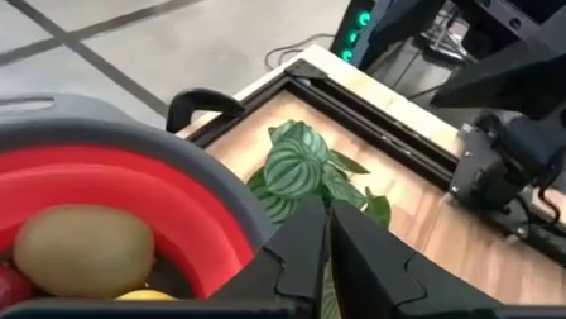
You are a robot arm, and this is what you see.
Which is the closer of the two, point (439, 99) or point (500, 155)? point (439, 99)
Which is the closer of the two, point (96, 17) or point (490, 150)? point (490, 150)
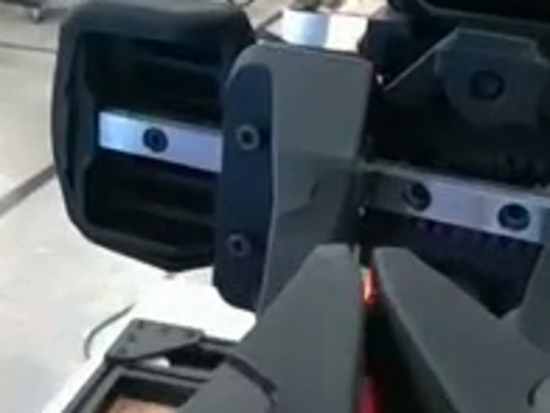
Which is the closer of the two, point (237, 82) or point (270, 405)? point (270, 405)
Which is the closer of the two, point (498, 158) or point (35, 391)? point (498, 158)
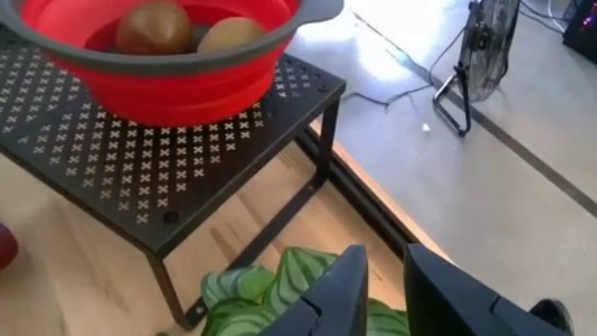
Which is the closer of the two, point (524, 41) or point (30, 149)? point (30, 149)
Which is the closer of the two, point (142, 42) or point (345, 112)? point (142, 42)
